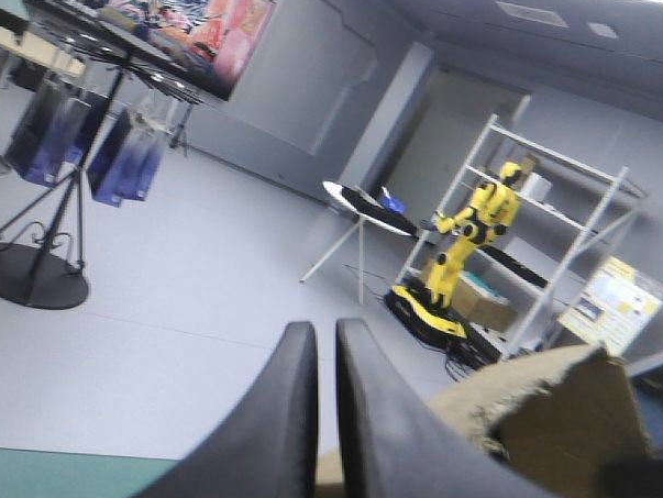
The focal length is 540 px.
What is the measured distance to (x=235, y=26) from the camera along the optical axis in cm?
607.8

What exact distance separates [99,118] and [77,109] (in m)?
0.093

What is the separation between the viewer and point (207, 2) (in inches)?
228.59

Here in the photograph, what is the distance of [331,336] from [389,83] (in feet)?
15.679

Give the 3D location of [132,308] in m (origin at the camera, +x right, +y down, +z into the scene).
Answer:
(-1.047, 0.311, 2.875)

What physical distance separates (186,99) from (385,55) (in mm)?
5486

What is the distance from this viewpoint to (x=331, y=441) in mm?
2713

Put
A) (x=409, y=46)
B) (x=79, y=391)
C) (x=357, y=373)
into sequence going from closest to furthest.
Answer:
(x=357, y=373), (x=79, y=391), (x=409, y=46)

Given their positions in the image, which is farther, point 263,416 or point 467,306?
point 467,306

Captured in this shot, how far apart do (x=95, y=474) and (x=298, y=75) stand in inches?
262.76

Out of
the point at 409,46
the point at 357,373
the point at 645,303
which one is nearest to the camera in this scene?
the point at 357,373

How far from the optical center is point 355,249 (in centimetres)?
644.6

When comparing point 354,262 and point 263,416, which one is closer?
point 263,416

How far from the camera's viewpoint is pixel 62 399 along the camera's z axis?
2.068m

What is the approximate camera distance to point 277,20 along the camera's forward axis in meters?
6.373

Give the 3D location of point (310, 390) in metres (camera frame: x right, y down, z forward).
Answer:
(-0.004, 0.024, 0.095)

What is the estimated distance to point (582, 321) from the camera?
5247mm

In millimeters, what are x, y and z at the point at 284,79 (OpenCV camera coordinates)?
(-599, -2153, 6778)

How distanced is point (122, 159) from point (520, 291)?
452.9 centimetres

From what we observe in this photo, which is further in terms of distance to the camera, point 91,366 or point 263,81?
point 263,81

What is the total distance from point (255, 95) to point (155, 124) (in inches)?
177.29

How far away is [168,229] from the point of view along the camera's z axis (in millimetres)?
4097

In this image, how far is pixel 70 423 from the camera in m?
1.988
